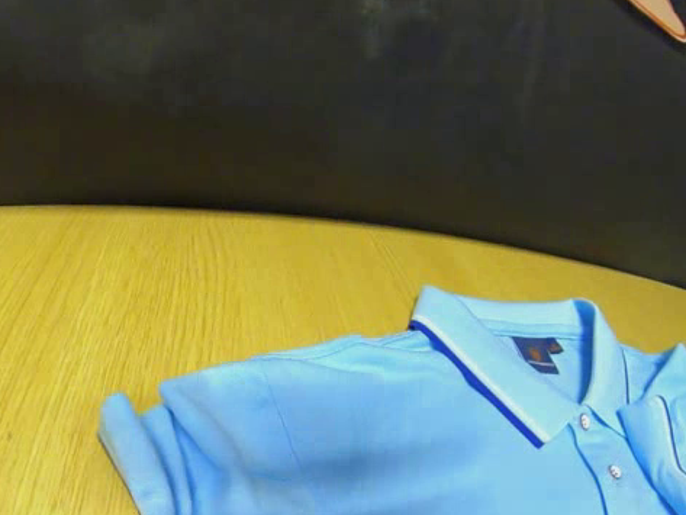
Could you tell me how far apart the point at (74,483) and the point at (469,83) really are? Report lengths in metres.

Approximately 0.330 metres

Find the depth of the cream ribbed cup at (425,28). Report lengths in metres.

No cream ribbed cup in view, so I can't say.

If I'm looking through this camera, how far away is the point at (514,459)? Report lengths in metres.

Approximately 0.189 metres

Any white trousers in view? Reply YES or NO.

NO

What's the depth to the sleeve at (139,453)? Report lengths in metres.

Approximately 0.132 metres

